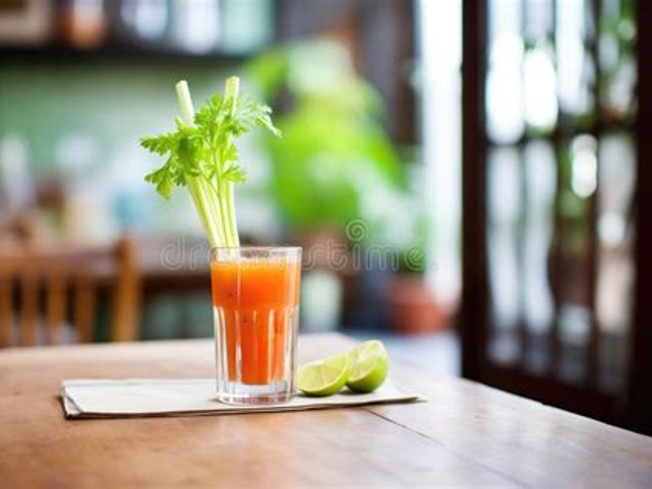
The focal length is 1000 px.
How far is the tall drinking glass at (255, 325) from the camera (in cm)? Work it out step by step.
Endpoints: (255, 247), (255, 404)
Real size: about 17.4 cm
Size in pixels = 404 - 247 = 157 px
Depth = focal length * real size / size in pixels = 1000 * 17.4 / 157 = 110.8 cm
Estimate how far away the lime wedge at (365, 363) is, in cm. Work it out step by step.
Endpoints: (367, 340), (367, 393)
Real size: about 6.0 cm
Size in pixels = 393 - 340 = 53 px
Depth = focal length * real size / size in pixels = 1000 * 6.0 / 53 = 113.2 cm
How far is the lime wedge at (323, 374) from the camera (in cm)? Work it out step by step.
Endpoints: (295, 385), (350, 369)
Real size: about 6.7 cm
Size in pixels = sqrt((350 - 295)^2 + (385 - 369)^2) = 57 px
Depth = focal length * real size / size in pixels = 1000 * 6.7 / 57 = 117.5 cm
